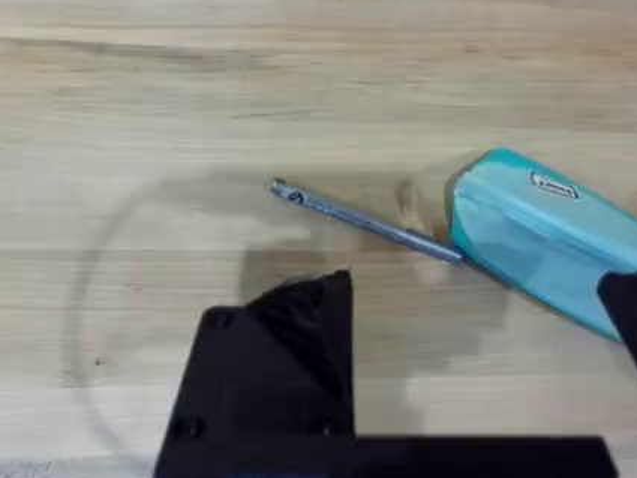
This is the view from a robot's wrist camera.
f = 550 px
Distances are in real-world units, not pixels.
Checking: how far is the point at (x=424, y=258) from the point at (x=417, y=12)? 6.9 in
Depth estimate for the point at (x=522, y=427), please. 15.6 in
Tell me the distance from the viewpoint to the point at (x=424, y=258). 15.3 in
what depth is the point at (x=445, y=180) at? 15.3 in
